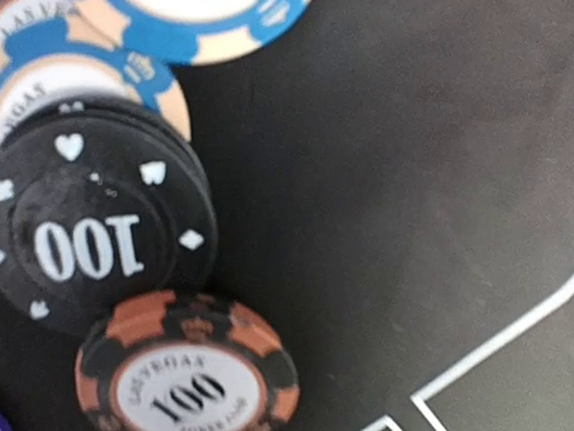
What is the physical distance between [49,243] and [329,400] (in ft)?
0.198

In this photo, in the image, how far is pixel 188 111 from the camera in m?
0.067

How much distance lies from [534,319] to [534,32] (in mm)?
60

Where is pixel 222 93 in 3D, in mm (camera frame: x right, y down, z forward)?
(-10, -19, 67)

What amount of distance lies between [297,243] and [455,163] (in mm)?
32

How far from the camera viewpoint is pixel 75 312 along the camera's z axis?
64 millimetres

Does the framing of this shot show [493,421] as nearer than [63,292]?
No

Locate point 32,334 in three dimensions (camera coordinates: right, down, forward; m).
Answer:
(-0.049, 0.022, 0.071)

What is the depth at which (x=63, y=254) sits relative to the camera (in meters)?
0.061

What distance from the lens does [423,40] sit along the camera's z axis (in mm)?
68

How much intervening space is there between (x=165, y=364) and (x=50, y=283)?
0.90 inches

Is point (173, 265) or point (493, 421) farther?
point (493, 421)

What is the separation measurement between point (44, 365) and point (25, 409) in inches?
0.57

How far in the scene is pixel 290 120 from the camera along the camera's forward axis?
69 millimetres

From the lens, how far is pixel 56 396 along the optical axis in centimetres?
7.5

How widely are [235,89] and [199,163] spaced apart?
13mm

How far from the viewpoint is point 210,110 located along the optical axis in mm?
67

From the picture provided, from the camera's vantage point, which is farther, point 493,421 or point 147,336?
point 493,421

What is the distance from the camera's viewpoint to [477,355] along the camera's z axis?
0.273 ft

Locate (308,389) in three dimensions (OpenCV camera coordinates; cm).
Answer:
(0.4, 3.4, 8.1)

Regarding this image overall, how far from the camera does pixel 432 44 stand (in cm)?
6.9
